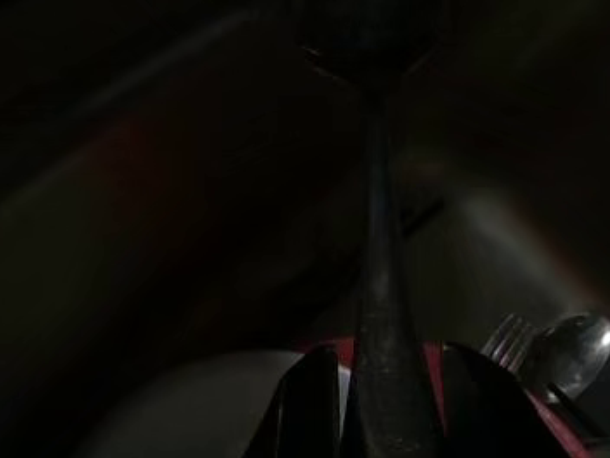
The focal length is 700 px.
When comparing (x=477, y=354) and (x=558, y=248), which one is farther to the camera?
(x=558, y=248)

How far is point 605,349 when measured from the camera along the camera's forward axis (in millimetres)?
396

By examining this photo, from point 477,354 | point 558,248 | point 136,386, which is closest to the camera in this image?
point 477,354

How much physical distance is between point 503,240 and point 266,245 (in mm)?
170

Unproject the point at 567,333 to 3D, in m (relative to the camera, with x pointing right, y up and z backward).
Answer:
(0.156, -0.062, -0.404)

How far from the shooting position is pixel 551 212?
40.0 centimetres

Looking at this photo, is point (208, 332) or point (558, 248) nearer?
point (208, 332)

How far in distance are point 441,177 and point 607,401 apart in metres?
0.162

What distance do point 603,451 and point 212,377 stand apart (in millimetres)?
211

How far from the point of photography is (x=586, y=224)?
1.271ft

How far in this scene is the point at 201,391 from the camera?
0.880 feet

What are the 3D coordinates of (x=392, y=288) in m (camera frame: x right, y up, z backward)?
(0.012, -0.008, -0.096)

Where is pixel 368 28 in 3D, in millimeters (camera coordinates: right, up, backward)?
(13, 41, -142)

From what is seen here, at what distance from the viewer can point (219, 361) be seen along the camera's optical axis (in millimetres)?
276

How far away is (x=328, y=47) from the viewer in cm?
14.3

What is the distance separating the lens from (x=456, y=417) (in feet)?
0.264

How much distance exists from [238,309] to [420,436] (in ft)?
0.855

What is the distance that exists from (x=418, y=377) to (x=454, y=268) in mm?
337

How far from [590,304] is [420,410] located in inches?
14.26

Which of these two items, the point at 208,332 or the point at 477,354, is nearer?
the point at 477,354

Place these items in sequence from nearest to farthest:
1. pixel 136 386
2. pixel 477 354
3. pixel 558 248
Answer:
pixel 477 354
pixel 136 386
pixel 558 248

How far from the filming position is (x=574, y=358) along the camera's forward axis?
0.396 metres

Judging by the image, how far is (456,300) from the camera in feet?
1.333
